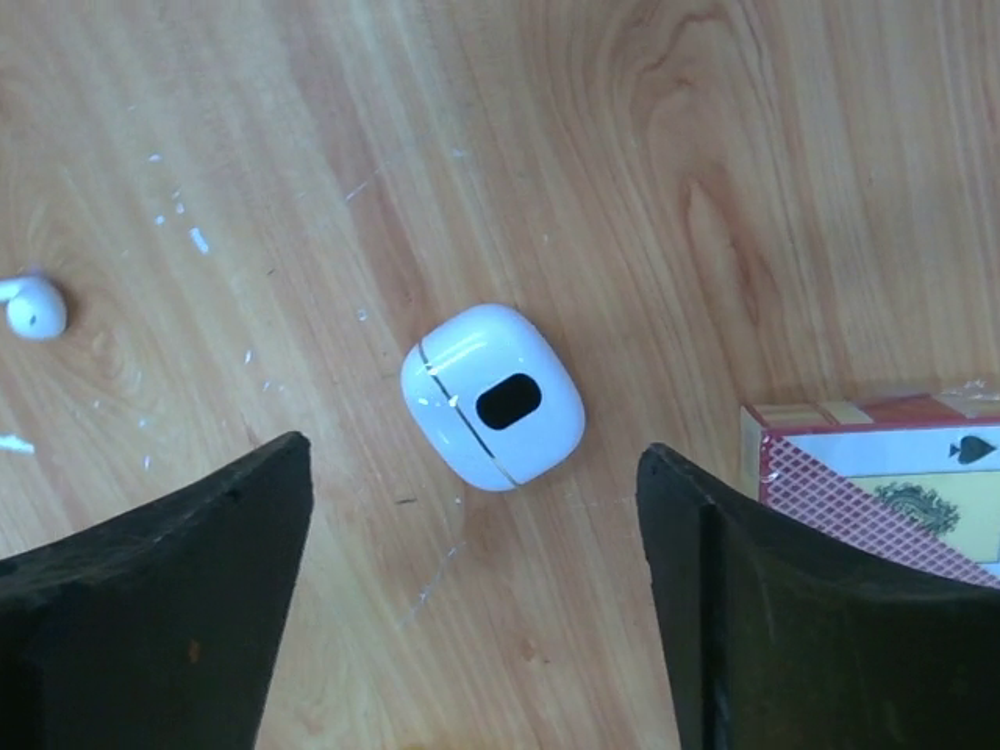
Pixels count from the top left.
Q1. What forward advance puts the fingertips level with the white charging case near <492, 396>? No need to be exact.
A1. ~3 centimetres.

